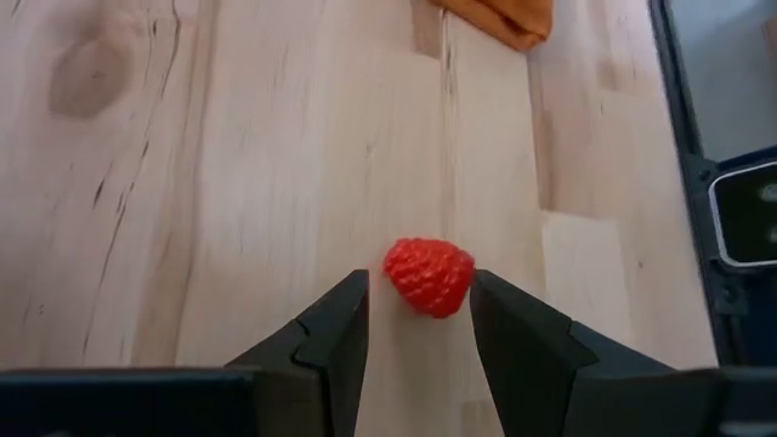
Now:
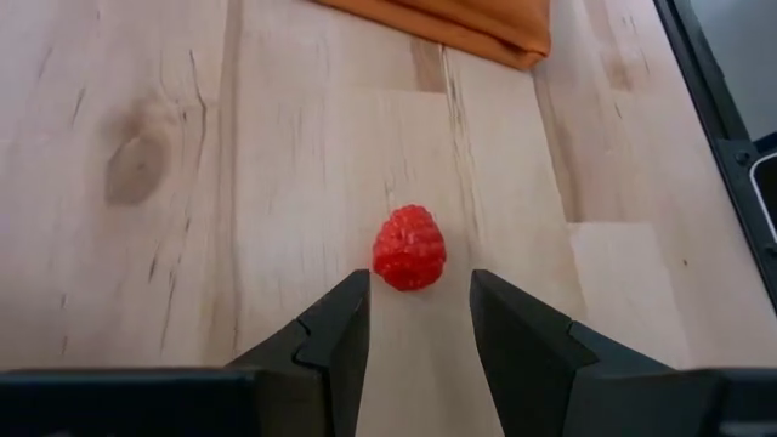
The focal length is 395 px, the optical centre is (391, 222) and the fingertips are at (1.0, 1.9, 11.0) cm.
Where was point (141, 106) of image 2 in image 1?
[103, 6]
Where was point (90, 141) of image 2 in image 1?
[37, 32]
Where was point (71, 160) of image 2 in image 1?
[7, 50]
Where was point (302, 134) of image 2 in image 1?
[286, 73]
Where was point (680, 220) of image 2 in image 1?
[642, 223]
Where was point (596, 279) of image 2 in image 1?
[560, 269]
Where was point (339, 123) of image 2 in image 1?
[327, 69]
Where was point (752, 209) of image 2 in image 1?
[705, 222]
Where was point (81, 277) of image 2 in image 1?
[12, 188]
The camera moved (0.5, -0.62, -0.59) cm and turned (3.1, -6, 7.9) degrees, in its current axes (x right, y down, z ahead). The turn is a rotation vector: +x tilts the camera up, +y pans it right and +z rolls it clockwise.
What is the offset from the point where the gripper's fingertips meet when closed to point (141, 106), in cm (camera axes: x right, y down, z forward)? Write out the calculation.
In image 1: (103, 6)
Lens distortion: small
Corrected for the turn = (103, 6) rotated by (-3.1, 6, -7.9) degrees = (145, 81)
Parallax in y = 81 − 106 = -25 px
Pixels from centre = 81 − 222 = -141 px
Depth = (focal length × move down − pixels from centre × move ahead) ÷ parallax = (395 × (-0.62) − (-141) × (-0.59)) ÷ (-25) = (-244.9 − 83.19) ÷ (-25) = -328.09 ÷ (-25) = 13.1 cm
Right of the camera = (x − centre x) × depth ÷ focal length = (141 − 391) × 13.1 ÷ 395 = -8.3 cm
Down from the camera = (y − centre y) × depth ÷ focal length = (106 − 222) × 13.1 ÷ 395 = -3.8 cm
Offset = (right, down, depth) − fingertips = (-8.3, -3.8, 13.1) − (1.0, 1.9, 11.0) = (-9.3, -5.7, 2.1) cm
Between the fingers? no
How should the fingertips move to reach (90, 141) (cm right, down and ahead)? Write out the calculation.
In image 1: (37, 32)
Lens distortion: small
Corrected for the turn = (37, 32) rotated by (-3.1, 6, -7.9) degrees = (93, 114)
Parallax in y = 114 − 141 = -27 px
Pixels from centre = 114 − 222 = -108 px
Depth = (focal length × move down − pixels from centre × move ahead) ÷ parallax = (395 × (-0.62) − (-108) × (-0.59)) ÷ (-27) = (-244.9 − 63.72) ÷ (-27) = -308.62 ÷ (-27) = 11.4 cm
Right of the camera = (x − centre x) × depth ÷ focal length = (90 − 391) × 11.4 ÷ 395 = -8.7 cm
Down from the camera = (y − centre y) × depth ÷ focal length = (141 − 222) × 11.4 ÷ 395 = -2.3 cm
Offset = (right, down, depth) − fingertips = (-8.7, -2.3, 11.4) − (1.0, 1.9, 11.0) = (-9.7, -4.2, 0.4) cm
Between the fingers? no
